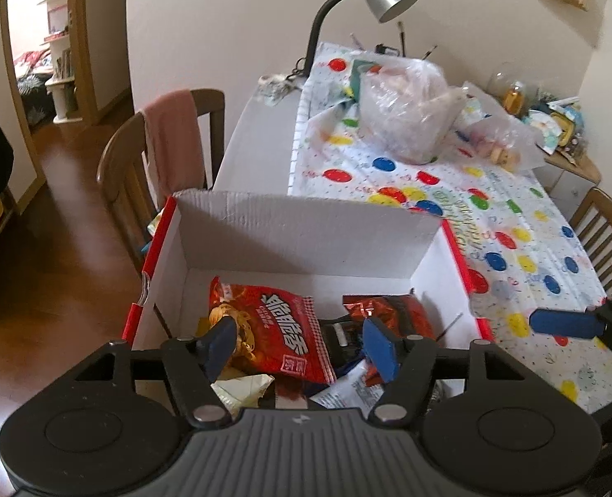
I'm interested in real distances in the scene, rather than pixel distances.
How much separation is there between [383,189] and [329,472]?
0.495 metres

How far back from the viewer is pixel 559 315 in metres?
0.151

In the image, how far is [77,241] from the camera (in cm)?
120.7

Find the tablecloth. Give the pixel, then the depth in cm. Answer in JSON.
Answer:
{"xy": [447, 204], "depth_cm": 50.7}

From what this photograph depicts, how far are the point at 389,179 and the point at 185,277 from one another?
14.90 inches

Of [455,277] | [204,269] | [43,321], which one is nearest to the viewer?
[455,277]

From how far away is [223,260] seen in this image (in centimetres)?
33.4

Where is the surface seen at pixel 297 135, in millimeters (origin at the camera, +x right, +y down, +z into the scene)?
(-16, -222, 578)

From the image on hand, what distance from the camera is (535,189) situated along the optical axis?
638 mm

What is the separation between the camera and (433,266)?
31.7cm

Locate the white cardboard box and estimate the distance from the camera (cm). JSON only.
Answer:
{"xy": [303, 229], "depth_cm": 31.1}

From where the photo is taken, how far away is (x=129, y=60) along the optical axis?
31.38 inches

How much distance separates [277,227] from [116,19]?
2.840m

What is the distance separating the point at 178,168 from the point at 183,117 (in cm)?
12.2

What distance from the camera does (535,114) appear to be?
806 mm

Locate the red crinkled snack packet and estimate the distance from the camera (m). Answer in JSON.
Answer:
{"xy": [269, 330], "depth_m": 0.237}

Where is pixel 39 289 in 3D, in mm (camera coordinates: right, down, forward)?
(-1201, 187, 997)

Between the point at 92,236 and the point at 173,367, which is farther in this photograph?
the point at 92,236

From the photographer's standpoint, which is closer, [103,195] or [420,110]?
[103,195]

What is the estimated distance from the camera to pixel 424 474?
0.041 metres
